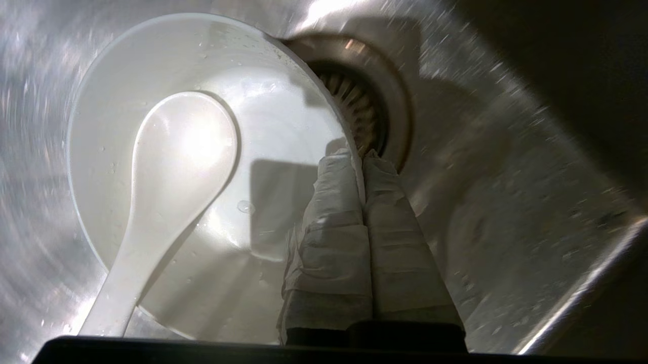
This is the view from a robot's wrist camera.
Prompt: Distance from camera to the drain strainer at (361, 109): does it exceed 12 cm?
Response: yes

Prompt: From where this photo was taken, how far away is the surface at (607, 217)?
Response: ~25.3 cm

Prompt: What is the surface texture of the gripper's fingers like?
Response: They look wrinkled and creased, as if wrapped in pale tape.

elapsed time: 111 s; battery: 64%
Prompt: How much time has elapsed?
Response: 111 seconds

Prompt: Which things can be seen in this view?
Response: A white bowl, a white spoon, a metal sink with a drain, and a pair of gripper fingers are in view.

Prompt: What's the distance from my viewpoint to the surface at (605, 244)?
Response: ~25.6 cm

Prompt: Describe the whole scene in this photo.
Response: A white bowl with a white spoon in it sits in a metal sink, partly over the drain. Two pale, wrapped gripper fingers reach in from the bottom and straddle the bowl's rim. Bright reflections and dark shadows fall across the scene.

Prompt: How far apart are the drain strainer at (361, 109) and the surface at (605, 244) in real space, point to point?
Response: ~22.1 cm

